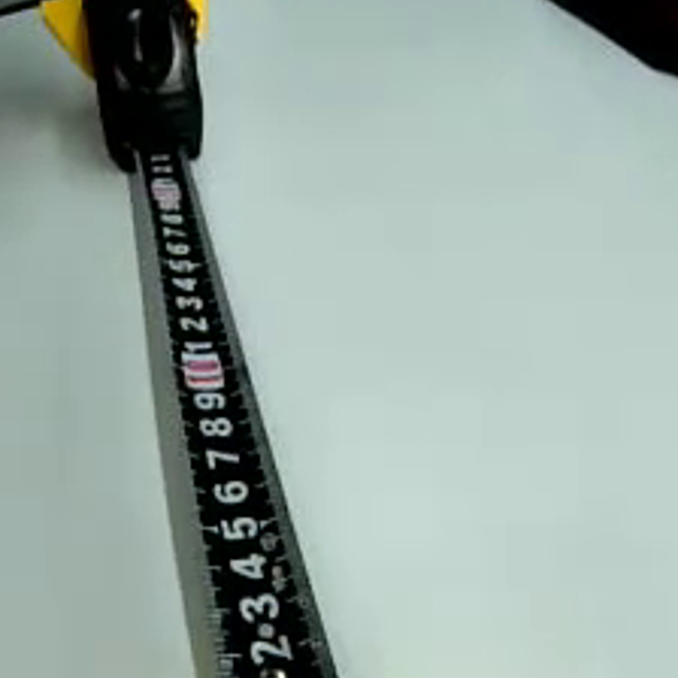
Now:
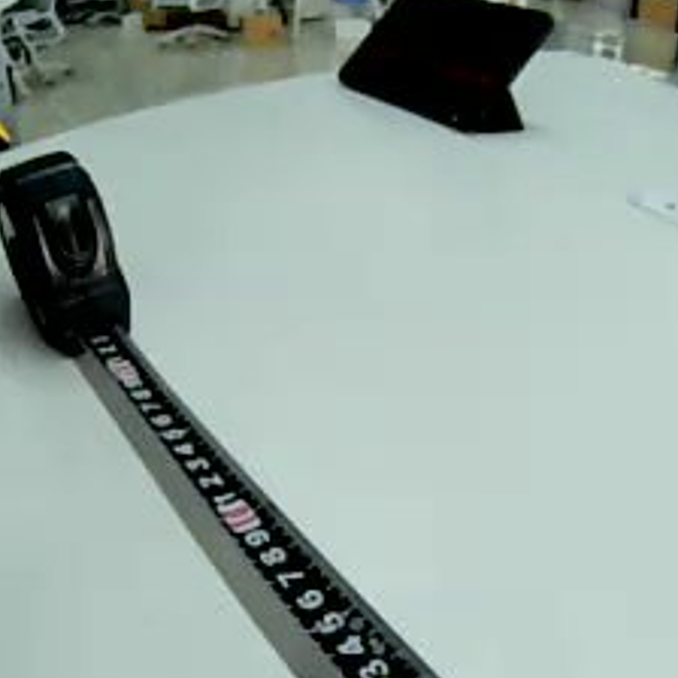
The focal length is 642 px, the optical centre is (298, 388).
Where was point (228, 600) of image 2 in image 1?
[154, 470]
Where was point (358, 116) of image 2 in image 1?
[547, 25]
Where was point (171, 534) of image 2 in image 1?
[133, 377]
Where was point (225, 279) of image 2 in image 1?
[324, 132]
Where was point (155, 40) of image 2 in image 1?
out of view
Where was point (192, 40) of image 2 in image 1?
out of view
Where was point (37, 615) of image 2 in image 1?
out of view
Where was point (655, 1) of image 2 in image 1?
out of view
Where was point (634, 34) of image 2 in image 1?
out of view
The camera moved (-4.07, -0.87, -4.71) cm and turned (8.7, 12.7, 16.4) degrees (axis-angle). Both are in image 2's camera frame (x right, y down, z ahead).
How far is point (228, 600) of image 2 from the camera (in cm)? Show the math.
In image 1: (154, 470)
Lens distortion: too large to triangulate
Depth ≈ 19.8 cm
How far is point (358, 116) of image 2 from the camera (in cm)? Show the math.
In image 1: (547, 25)
Lens distortion: too large to triangulate
Depth ≈ 55.5 cm
